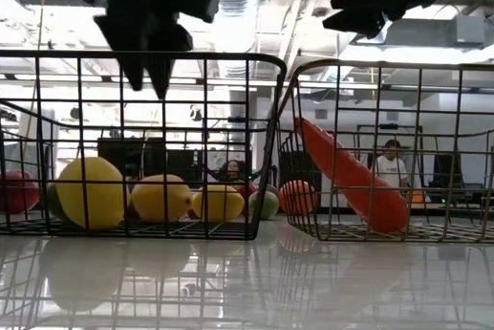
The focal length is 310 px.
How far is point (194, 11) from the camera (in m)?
0.36
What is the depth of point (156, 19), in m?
0.32
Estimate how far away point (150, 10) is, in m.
0.34
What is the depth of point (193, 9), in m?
0.35
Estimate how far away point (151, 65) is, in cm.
40.7
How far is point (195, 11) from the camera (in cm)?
35.9
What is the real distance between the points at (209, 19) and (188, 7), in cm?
3.0
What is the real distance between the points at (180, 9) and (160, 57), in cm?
6.7
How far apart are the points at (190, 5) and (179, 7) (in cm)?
2.8
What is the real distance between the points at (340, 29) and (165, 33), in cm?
25.0
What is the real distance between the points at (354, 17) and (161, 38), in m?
0.28
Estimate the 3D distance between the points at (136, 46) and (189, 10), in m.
0.09
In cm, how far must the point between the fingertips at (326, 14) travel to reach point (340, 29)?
4.4
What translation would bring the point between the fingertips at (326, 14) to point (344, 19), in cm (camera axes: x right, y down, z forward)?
3.4, -0.8, 3.1
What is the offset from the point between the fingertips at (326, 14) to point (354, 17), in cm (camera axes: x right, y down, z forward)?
4.9, -1.2, 3.2
